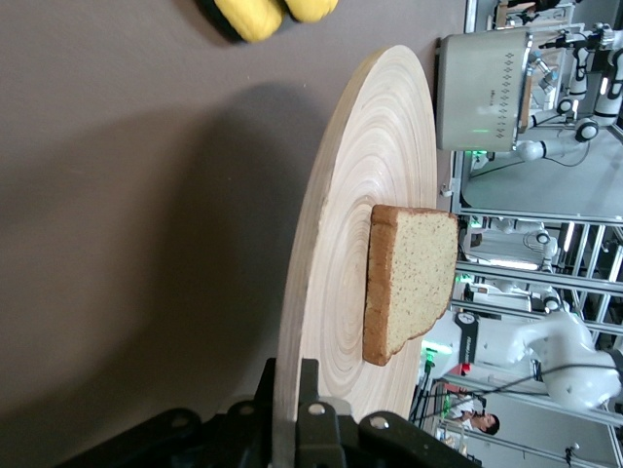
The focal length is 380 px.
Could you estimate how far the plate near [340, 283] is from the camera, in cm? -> 22.8
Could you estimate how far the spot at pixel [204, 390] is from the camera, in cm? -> 20.6
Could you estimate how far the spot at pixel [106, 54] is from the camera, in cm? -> 13.6
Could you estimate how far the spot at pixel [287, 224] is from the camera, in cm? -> 27.6
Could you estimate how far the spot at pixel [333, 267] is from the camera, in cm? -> 21.5
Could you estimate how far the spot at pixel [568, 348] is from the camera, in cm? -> 79.8
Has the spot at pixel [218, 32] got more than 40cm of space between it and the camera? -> No.
